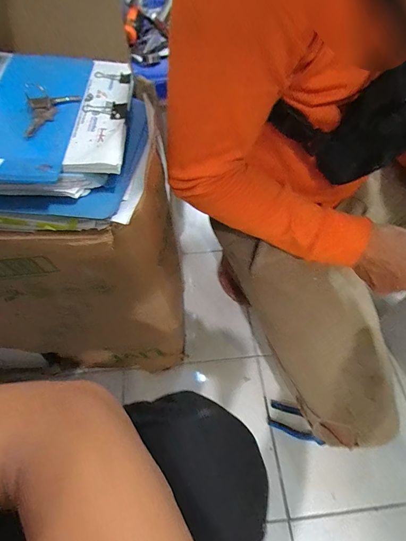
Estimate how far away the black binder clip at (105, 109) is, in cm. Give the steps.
Edge pixels: (81, 108), (128, 112)
Actual size ≈ 5.6 cm
Size in pixels = sqrt((128 - 81)^2 + (112 - 108)^2) = 47 px
Focal length ≈ 320 px
Distance from the camera = focal length * actual size / size in pixels = 320 * 5.6 / 47 = 38.1 cm
